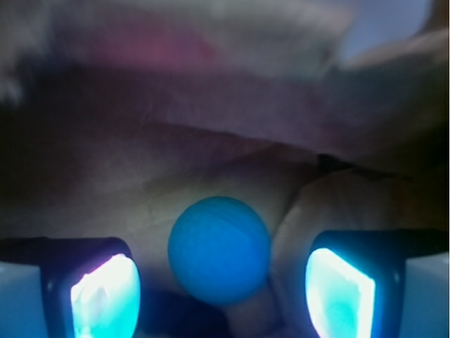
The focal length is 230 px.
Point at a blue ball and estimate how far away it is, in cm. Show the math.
Location: (219, 241)
Endpoints: (219, 196), (219, 305)
Span in the image = 305 − 196 = 109 px
Actual span ≈ 4.1 cm
Depth = focal length × actual span ÷ span in the image = 230 × 4.1 ÷ 109 = 8.7 cm
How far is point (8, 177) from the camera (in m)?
0.089
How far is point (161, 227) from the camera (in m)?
0.112
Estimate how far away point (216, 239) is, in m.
0.085
